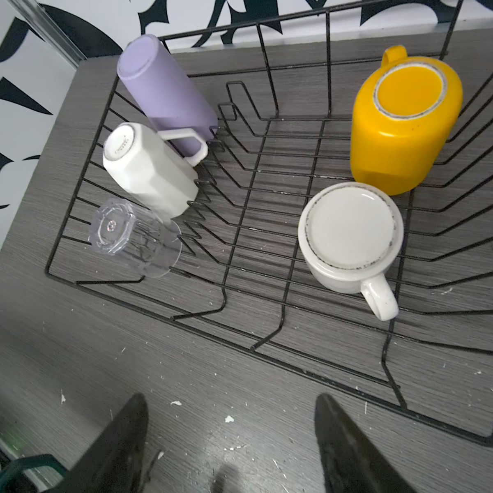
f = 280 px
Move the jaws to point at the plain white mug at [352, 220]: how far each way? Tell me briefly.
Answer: Shift it 96 mm to the right and 6 mm up.
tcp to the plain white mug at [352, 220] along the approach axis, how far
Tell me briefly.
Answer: Around 153 mm to go.
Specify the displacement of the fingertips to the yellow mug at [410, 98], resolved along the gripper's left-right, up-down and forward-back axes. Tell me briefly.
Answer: Approximately 139 mm to the right, 90 mm up and 187 mm forward.
